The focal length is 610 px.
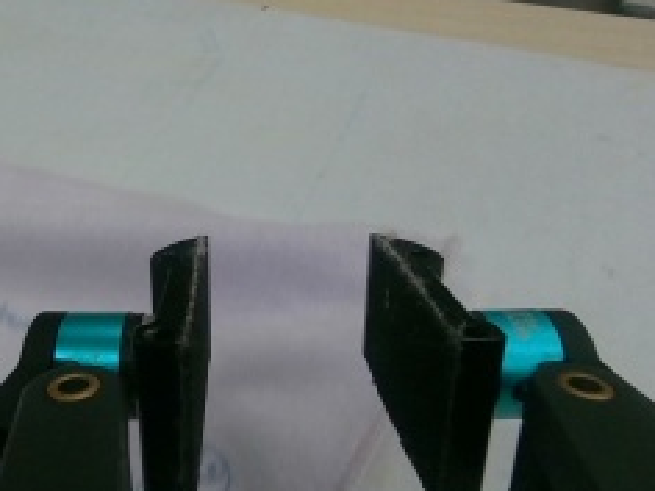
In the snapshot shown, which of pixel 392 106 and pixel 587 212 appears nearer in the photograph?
pixel 587 212

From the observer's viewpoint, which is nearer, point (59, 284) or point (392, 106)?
point (59, 284)

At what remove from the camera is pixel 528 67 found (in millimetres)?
277

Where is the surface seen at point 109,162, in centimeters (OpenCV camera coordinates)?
(-8.8, -3.4, 23.5)

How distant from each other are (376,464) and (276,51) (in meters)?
0.197

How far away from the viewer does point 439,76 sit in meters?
0.272

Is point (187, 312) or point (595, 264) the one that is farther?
point (595, 264)

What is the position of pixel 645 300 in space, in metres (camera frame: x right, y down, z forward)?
(0.095, 0.017, 0.200)

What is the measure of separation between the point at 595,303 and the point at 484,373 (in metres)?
0.136

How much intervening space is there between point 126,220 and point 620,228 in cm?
17.0

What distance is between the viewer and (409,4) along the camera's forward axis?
33.7cm

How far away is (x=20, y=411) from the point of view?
5.9 centimetres

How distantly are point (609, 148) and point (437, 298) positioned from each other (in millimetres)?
186

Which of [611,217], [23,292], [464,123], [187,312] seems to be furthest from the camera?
[464,123]

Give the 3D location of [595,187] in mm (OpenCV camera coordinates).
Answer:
(92, -20, 231)

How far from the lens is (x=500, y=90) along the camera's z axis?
26.6 centimetres

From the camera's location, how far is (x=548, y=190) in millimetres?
229

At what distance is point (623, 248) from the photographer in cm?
21.3

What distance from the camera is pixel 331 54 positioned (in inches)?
11.17

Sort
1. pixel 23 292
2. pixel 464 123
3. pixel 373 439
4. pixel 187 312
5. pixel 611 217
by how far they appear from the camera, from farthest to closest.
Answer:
pixel 464 123 > pixel 611 217 > pixel 23 292 > pixel 373 439 > pixel 187 312

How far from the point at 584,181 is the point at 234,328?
13.6 cm

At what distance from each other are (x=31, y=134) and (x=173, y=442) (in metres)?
0.218

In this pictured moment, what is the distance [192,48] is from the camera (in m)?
0.287
